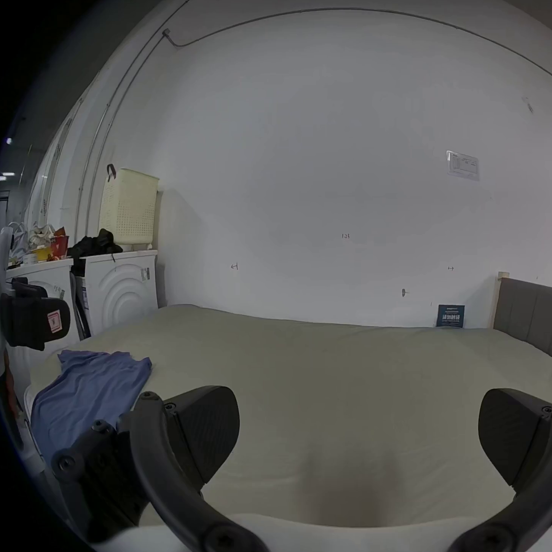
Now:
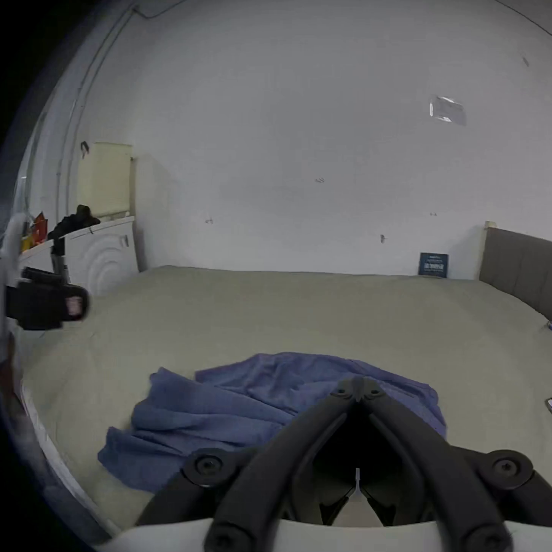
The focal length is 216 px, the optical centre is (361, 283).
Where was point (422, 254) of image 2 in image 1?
[440, 306]
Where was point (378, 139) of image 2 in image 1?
[399, 197]
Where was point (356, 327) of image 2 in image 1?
[390, 381]
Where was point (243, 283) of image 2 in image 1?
[271, 333]
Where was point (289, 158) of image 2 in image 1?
[316, 212]
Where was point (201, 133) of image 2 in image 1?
[229, 177]
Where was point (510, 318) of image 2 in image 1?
[525, 364]
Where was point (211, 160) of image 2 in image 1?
[238, 206]
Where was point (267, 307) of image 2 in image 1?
[301, 359]
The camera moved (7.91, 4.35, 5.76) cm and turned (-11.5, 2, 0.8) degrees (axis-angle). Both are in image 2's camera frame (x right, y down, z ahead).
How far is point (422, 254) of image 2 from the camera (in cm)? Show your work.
In image 1: (440, 306)
Lens distortion: small
Without the rotation = (440, 306) rotated by (11.5, -2, -0.8) degrees = (431, 261)
Parallax in x = 431 - 422 = 9 px, too small to triangulate
Estimated depth ≈ 116.7 cm
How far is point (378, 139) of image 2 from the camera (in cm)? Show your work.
In image 1: (399, 197)
Lens distortion: too large to triangulate
Estimated depth ≈ 94.6 cm
